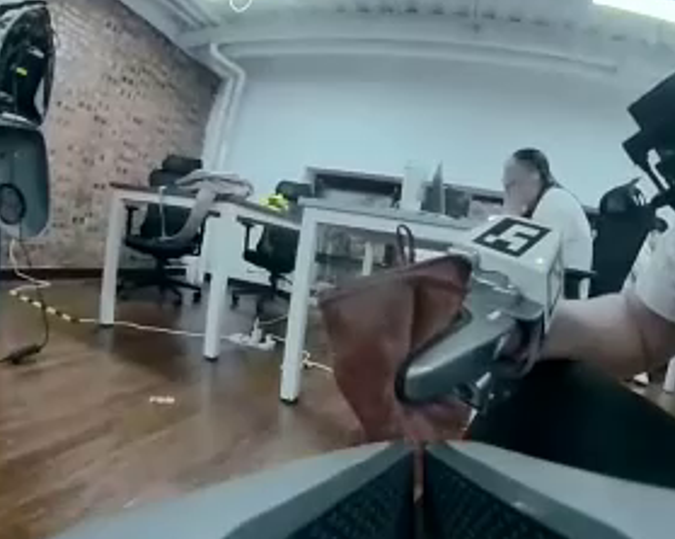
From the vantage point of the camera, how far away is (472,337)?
223mm

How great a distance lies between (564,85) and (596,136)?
0.54 metres

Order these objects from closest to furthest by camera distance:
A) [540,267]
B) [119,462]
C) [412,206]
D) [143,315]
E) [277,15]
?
[540,267]
[119,462]
[412,206]
[143,315]
[277,15]

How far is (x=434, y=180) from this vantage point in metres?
1.11

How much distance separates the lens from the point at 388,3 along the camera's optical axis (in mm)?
2588

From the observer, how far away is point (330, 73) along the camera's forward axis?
322.7cm

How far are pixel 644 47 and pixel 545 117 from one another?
1.05 metres

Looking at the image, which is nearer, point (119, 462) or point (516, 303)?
point (516, 303)

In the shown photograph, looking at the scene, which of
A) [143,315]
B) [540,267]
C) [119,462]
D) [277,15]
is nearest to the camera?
[540,267]

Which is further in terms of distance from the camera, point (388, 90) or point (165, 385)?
point (388, 90)

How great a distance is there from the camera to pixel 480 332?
0.23 meters

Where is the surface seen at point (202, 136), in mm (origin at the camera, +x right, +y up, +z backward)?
(-1362, 1288, -3541)

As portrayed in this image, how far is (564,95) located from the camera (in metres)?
2.58

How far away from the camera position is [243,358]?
59.56 inches

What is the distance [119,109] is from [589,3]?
3.67 m

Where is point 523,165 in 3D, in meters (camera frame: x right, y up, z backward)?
(0.706, 0.415, -1.261)

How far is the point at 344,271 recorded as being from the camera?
3.43m

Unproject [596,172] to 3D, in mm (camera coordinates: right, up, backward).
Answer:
(2106, 835, -2480)

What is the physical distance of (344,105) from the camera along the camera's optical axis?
3175 millimetres

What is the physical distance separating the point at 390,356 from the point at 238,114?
376.3cm

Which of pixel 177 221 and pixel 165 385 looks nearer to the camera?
pixel 165 385

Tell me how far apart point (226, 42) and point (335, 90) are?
105.5 cm

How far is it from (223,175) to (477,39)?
227.2cm
